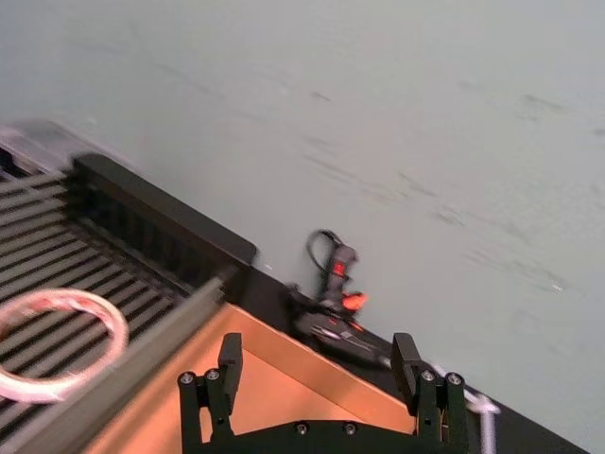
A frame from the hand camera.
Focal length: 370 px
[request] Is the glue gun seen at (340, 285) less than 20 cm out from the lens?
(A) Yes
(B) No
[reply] (B) No
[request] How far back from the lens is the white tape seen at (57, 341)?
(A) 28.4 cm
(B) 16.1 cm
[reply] (A) 28.4 cm
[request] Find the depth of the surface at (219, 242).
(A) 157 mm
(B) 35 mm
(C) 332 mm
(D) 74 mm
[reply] (C) 332 mm
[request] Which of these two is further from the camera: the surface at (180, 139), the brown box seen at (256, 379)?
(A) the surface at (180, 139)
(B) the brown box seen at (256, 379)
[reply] (A) the surface at (180, 139)
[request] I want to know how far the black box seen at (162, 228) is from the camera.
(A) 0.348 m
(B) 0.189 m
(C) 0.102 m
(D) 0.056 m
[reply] (A) 0.348 m
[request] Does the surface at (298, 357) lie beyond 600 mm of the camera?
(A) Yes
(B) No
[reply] (B) No
